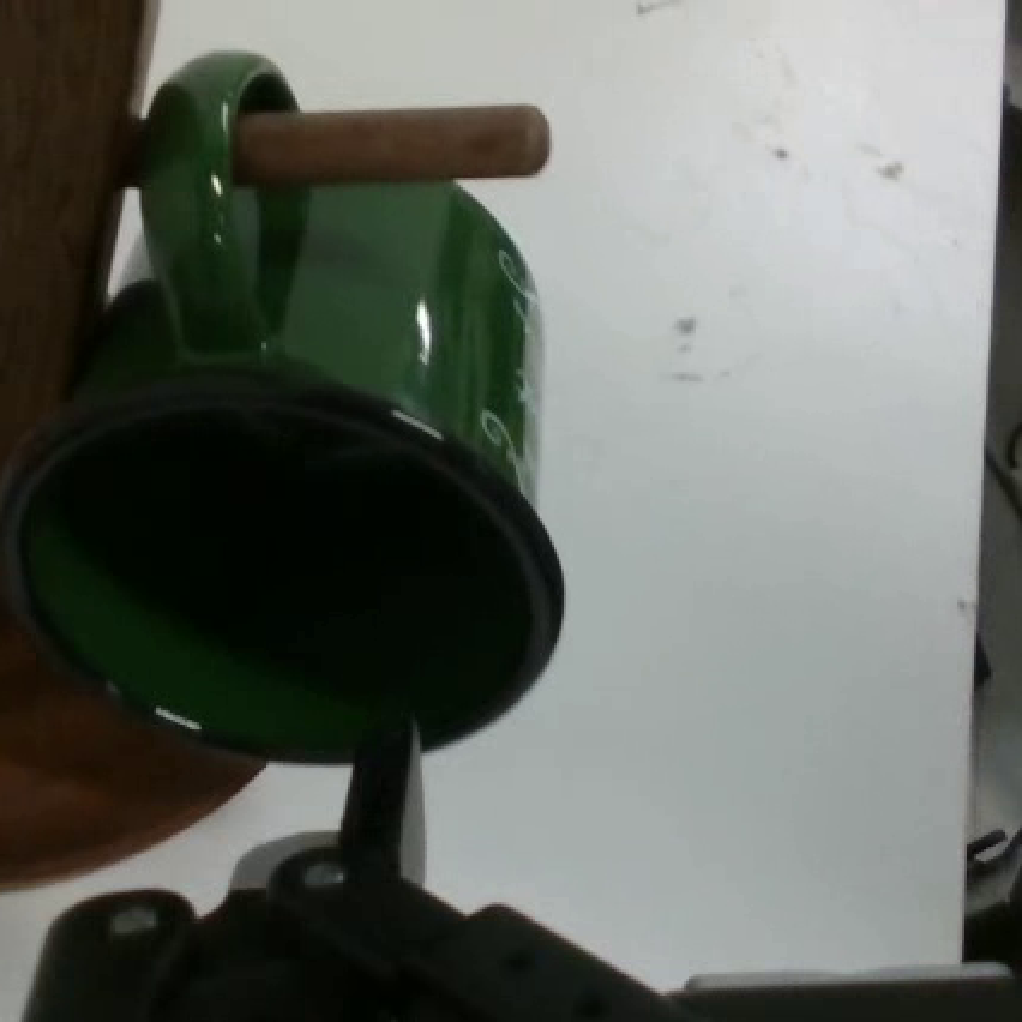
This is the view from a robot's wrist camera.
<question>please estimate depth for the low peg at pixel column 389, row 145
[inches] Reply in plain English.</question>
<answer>The low peg at pixel column 389, row 145 lies at roughly 8.0in from the camera.</answer>
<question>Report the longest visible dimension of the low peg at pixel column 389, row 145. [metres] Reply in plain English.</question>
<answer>The overall length of the low peg at pixel column 389, row 145 works out to 0.045m.</answer>
